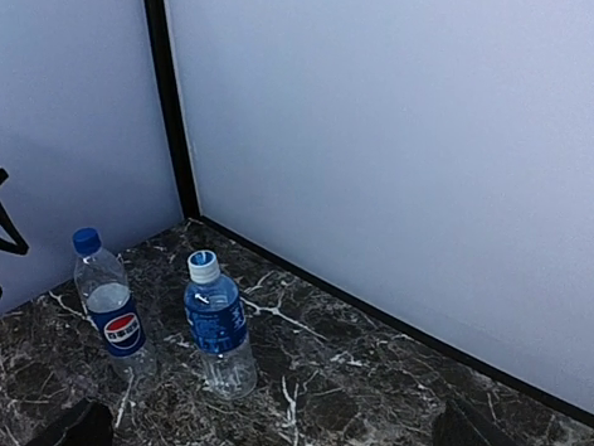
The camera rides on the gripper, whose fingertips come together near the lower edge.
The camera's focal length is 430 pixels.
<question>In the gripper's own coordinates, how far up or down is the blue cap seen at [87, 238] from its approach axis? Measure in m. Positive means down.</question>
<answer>0.134</answer>
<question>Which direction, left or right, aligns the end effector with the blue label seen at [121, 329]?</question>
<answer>left</answer>
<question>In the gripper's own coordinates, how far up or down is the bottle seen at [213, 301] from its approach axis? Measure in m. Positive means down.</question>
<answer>0.192</answer>
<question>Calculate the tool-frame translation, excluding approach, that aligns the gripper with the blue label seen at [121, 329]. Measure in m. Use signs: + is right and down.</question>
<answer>-0.185, 0.256</answer>
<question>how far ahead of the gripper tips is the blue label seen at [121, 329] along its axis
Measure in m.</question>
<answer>0.315</answer>
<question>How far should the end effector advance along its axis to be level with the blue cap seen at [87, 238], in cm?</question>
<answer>32.3</answer>
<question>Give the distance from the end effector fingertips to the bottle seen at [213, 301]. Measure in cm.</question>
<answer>35.7</answer>
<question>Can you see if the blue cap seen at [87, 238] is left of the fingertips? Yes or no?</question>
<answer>yes</answer>
